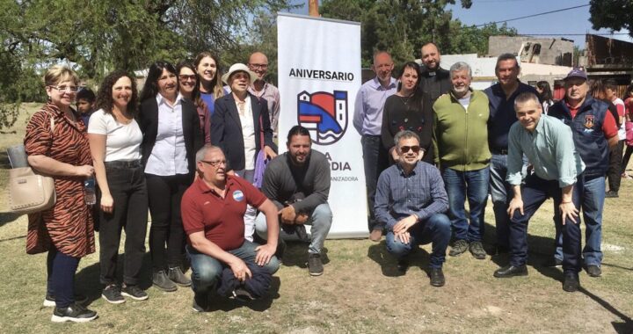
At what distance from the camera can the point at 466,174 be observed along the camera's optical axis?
4.75 m

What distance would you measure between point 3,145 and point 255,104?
17530 mm

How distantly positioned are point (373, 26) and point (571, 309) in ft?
123

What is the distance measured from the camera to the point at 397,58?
3728 cm

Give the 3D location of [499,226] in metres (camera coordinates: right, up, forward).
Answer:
(1.88, -0.61, 4.91)

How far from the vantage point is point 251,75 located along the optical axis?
15.6ft

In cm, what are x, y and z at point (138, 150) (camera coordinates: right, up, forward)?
(-140, 13, 376)

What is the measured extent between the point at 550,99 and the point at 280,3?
22.8ft

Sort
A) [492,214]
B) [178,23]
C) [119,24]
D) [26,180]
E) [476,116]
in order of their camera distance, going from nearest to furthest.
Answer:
[26,180]
[476,116]
[492,214]
[119,24]
[178,23]

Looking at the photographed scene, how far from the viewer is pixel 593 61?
29000 mm

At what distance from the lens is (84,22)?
866 cm

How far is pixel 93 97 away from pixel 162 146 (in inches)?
62.4

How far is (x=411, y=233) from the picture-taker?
4379 millimetres

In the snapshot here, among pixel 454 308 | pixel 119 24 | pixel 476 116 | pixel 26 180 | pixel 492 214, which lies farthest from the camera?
pixel 119 24

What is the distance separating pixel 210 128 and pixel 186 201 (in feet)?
3.18

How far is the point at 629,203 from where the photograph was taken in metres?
7.35

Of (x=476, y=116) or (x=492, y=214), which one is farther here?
(x=492, y=214)

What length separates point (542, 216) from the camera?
6.59 meters

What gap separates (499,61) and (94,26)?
7149mm

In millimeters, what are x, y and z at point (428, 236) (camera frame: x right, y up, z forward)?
(1014, -632, 4324)

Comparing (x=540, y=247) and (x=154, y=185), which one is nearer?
(x=154, y=185)

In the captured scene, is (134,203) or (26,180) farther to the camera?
(134,203)

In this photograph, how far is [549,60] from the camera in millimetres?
38500
